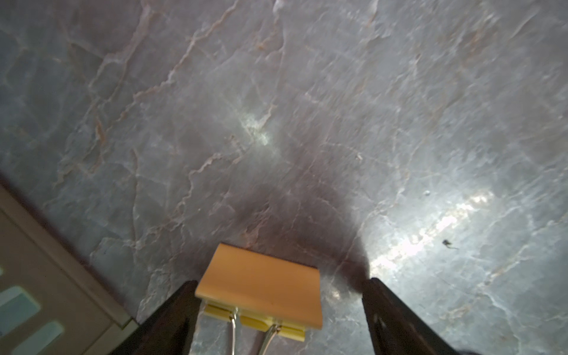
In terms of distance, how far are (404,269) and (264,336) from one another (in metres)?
0.079

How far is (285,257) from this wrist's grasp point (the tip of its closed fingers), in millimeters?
13

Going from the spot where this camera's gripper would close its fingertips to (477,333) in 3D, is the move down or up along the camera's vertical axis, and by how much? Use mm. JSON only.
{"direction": "down", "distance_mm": 24}

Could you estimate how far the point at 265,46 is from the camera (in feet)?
0.272

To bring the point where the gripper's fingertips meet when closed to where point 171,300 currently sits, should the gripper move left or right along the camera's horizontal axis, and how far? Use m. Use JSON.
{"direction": "left", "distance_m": 0.044}

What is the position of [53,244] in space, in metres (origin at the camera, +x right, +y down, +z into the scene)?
(-0.118, 0.034, 0.103)

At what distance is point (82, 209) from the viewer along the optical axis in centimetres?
10.0

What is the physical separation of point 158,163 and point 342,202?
0.289 feet

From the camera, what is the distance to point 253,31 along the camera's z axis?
0.270 feet

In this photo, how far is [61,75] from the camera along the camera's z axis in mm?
90

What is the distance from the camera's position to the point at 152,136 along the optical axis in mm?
92

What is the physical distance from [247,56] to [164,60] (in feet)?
0.120

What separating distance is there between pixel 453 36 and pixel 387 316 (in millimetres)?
105

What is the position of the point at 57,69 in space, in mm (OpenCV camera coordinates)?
(-101, -45, 89)

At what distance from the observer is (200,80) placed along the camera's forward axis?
0.285 feet

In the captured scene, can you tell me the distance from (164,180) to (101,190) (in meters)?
0.033

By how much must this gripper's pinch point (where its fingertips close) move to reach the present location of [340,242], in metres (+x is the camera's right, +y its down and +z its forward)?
(0.028, -0.021, 0.000)

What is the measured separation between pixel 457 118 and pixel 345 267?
7.8cm

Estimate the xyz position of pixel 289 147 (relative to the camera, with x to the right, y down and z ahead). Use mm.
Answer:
(3, -12, 89)

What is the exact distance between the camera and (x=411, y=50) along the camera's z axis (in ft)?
0.263

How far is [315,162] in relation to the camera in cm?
9.0

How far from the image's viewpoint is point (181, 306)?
0.259 feet
